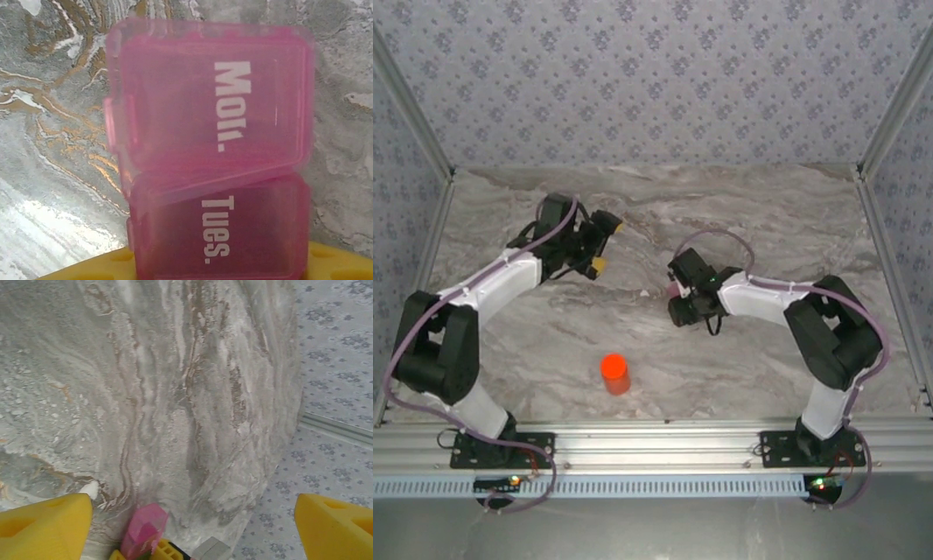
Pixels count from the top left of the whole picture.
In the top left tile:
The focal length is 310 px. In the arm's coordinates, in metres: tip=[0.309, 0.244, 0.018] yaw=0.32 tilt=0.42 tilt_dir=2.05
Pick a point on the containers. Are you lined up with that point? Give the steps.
Containers: pixel (217, 148)
Going straight down, the gripper lands at: (222, 256)
Error right in the picture ≈ 0.002 m
Error up in the picture ≈ 0.035 m
Picture right, in the arm's axes = (cos(yaw), sin(yaw)) = (cos(0.32), sin(0.32)) = (0.949, 0.315)
Picture up, in the arm's axes = (-sin(yaw), cos(yaw)) = (-0.315, 0.949)
Move = error right * picture right + error up * picture up = 0.002 * (0.949, 0.315) + 0.035 * (-0.315, 0.949) = (-0.009, 0.034) m
Target = tip + move = (0.309, 0.244) + (-0.009, 0.034) = (0.300, 0.278) m
Length of the move = sqrt((-0.009)^2 + 0.034^2) = 0.035 m
Lined up (within 0.02 m)? 0.035 >= 0.02, so no
